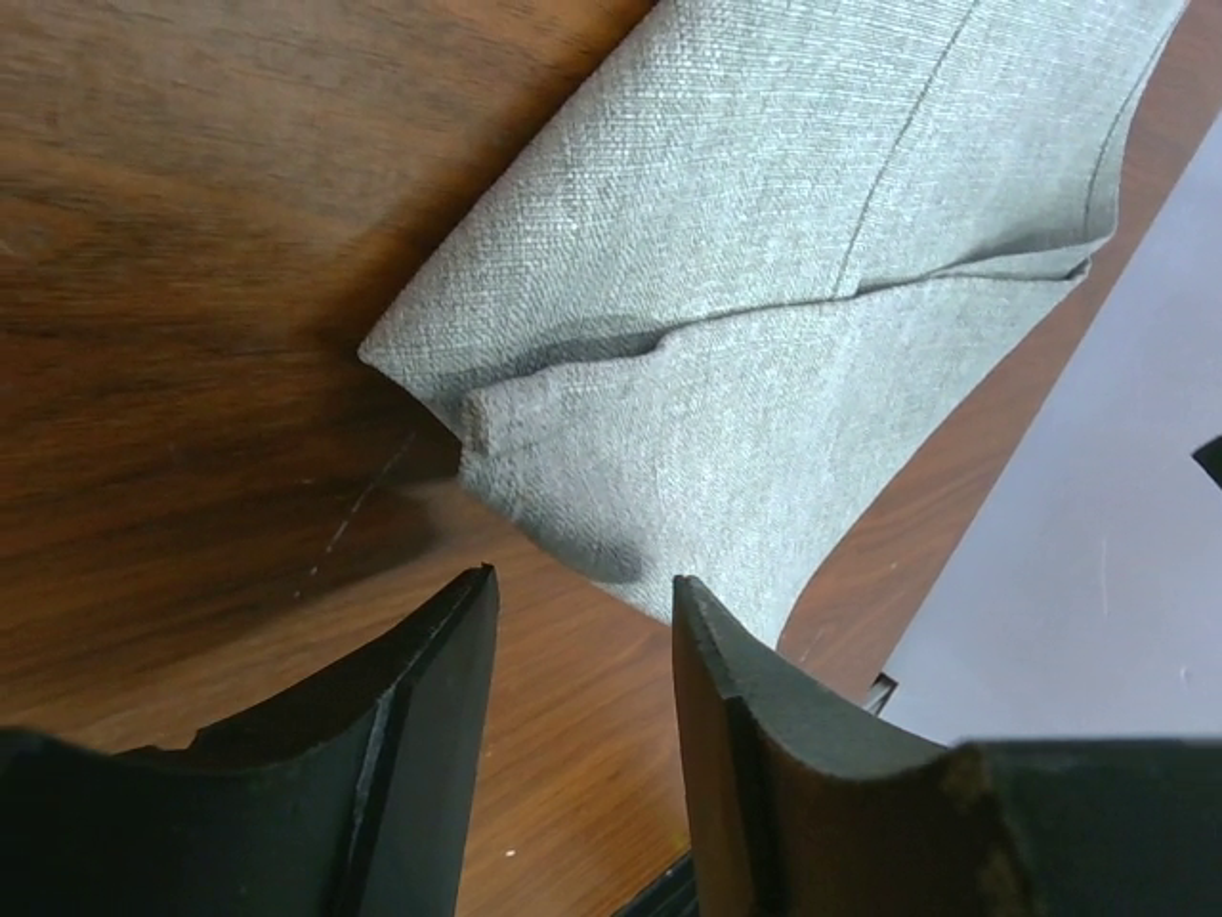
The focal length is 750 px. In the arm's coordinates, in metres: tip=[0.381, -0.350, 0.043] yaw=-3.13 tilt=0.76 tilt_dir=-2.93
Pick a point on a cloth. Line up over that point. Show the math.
Cloth: at (799, 214)
Spot straight below the gripper: (554, 563)
Gap right in the image ≈ 0.088 m
Gap up in the image ≈ 0.046 m
Image right, in the arm's axes = (cos(yaw), sin(yaw)) = (cos(-3.13), sin(-3.13)) = (-1.000, -0.012)
Image up, in the arm's axes = (-sin(yaw), cos(yaw)) = (0.012, -1.000)
Move = gap right × image right + gap up × image up = 0.088 × (-1.000, -0.012) + 0.046 × (0.012, -1.000) = (-0.087, -0.047) m
Goal = tip + move = (0.381, -0.350) + (-0.087, -0.047) = (0.294, -0.397) m
Length of the move = √((-0.087)² + (-0.047)²) = 0.099 m
Lined up to begin with (within 0.02 m)? 0.099 ≥ 0.02, so no
